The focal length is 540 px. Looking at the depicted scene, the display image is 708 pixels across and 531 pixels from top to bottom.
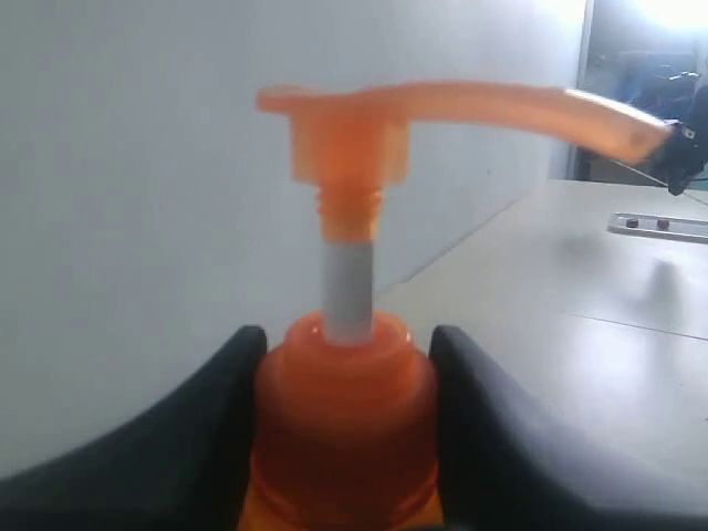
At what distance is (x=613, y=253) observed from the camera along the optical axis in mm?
978

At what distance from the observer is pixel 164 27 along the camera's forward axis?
0.380m

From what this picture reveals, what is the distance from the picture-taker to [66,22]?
319 millimetres

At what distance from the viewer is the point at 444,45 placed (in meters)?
0.819

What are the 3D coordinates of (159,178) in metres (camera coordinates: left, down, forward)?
(0.139, -0.045, 0.396)

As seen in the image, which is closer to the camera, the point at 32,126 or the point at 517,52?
the point at 32,126

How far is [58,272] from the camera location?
339 mm

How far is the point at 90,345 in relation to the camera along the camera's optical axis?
36.9 centimetres

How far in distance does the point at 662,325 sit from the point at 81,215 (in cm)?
66.3

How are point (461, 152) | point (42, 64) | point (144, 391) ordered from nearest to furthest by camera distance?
point (42, 64) → point (144, 391) → point (461, 152)

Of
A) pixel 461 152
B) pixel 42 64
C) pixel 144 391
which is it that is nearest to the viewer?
pixel 42 64

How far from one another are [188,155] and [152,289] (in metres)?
0.104

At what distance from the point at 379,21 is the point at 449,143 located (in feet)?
1.052

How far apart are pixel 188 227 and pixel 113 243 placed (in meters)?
0.068

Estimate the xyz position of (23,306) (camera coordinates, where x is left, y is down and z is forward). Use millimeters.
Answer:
(193, 39, 324)

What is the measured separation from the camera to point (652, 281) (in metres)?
0.841

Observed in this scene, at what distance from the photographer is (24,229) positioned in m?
0.317

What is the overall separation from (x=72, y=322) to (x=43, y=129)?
0.122 metres

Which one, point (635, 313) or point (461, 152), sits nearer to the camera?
point (635, 313)

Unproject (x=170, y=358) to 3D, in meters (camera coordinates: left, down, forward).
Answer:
(0.144, 0.094, 0.436)

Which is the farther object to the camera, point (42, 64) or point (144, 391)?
point (144, 391)

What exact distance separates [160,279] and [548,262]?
710 mm

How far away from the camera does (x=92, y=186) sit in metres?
0.351
